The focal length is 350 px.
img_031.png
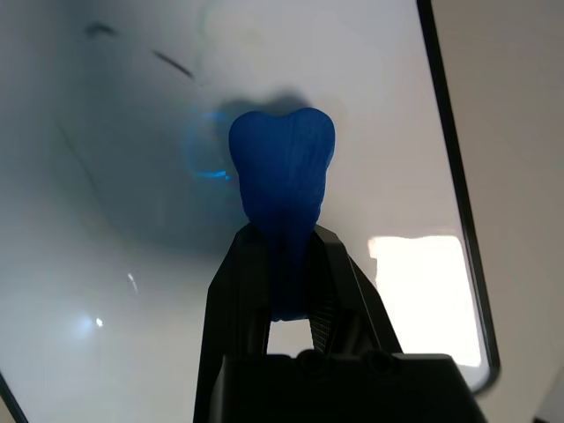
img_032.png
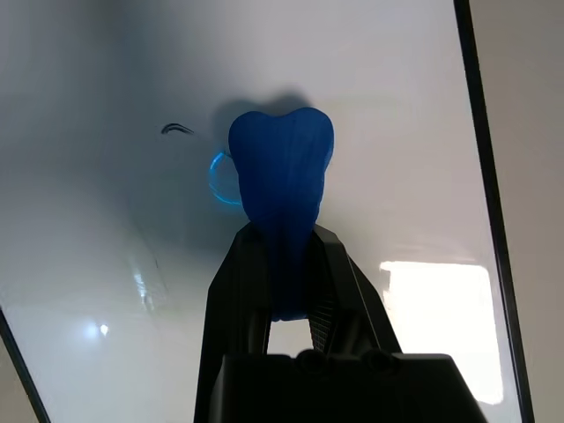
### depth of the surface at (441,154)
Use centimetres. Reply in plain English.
Roughly 15.0 cm.

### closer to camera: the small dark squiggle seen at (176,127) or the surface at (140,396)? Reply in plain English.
The small dark squiggle seen at (176,127) is closer.

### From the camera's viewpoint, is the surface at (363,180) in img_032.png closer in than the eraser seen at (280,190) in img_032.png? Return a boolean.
false

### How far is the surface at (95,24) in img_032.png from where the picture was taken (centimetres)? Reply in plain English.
It's roughly 12.7 cm from the lens.

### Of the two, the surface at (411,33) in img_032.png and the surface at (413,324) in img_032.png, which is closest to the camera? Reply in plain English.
That would be the surface at (411,33) in img_032.png.

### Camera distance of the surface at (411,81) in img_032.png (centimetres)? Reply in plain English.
I'd say 13.9 cm.

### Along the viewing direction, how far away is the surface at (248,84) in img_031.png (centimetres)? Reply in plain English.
I'd say 13.9 cm.

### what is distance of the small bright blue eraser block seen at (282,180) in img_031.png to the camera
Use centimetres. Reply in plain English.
12.2 cm, roughly.

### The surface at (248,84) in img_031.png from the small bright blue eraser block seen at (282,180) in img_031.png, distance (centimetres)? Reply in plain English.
About 4.6 cm.

